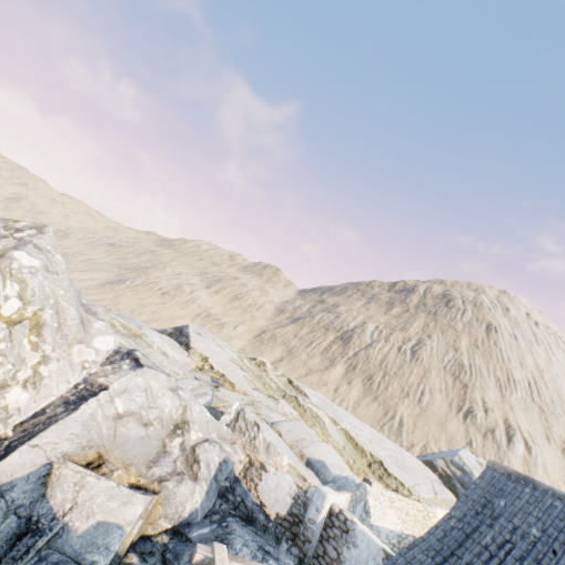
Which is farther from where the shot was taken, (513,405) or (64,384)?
(513,405)

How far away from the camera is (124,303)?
73911mm

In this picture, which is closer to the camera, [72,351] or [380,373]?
[72,351]

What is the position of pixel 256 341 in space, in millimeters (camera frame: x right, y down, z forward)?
(-5127, 12411, 73735)

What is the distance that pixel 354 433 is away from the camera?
76.3 feet

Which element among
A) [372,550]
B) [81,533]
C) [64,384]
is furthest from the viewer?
[372,550]

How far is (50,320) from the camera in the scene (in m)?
10.4

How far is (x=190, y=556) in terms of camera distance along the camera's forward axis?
8.90 m

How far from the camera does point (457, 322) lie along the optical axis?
7839 cm

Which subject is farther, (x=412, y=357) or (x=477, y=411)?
(x=412, y=357)

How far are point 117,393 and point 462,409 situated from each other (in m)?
58.1

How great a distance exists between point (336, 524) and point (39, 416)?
31.0 ft

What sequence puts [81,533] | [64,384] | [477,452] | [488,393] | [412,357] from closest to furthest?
[81,533]
[64,384]
[477,452]
[488,393]
[412,357]

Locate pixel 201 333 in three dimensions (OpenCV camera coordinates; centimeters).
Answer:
(-548, 357, 2445)

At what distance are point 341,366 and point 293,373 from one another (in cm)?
940

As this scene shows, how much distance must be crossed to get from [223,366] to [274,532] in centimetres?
1201

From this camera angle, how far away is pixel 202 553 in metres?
6.34

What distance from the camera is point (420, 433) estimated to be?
50243 mm

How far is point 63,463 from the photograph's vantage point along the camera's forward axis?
29.6 feet

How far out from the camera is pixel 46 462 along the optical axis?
8.79 m

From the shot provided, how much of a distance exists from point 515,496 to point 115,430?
10.2 m

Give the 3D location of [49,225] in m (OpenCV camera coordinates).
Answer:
(-8.06, -1.93, 12.56)

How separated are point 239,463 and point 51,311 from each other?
26.9 feet
